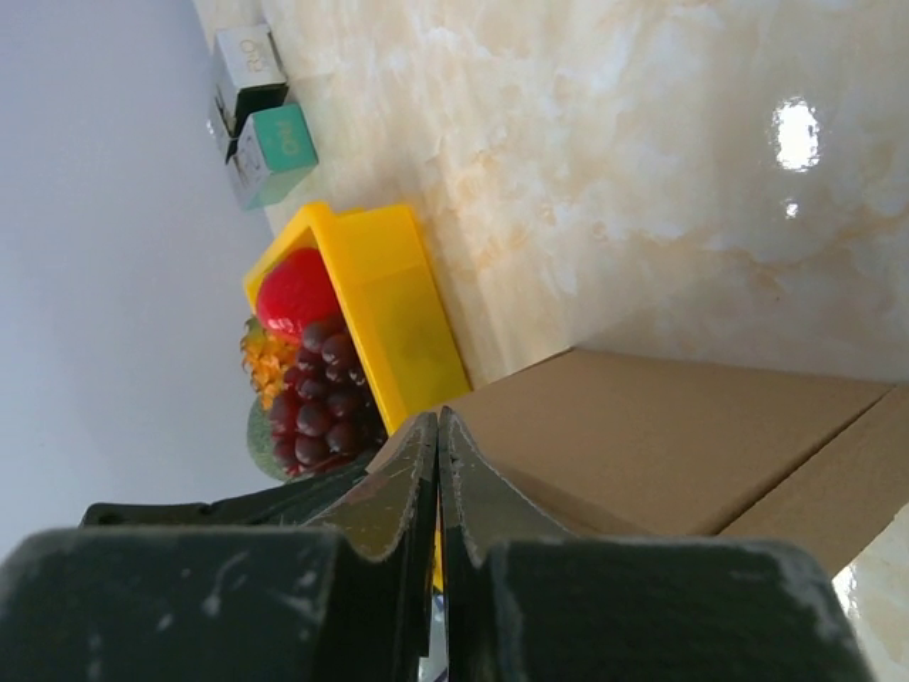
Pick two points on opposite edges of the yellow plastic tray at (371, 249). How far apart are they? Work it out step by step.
Real size ≈ 14.4 cm
Edge pixels: (291, 222), (468, 382)
Apparent size = sqrt((468 - 291)^2 + (382 - 222)^2) = 239 px
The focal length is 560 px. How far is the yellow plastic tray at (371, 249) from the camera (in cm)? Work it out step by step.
Depth = focal length * real size / apparent size = 560 * 14.4 / 239 = 33.7 cm
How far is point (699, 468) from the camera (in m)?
0.13
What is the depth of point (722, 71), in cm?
14.5
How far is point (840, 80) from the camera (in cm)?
12.3
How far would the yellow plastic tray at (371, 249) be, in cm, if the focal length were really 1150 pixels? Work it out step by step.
Depth = focal length * real size / apparent size = 1150 * 14.4 / 239 = 69.3 cm
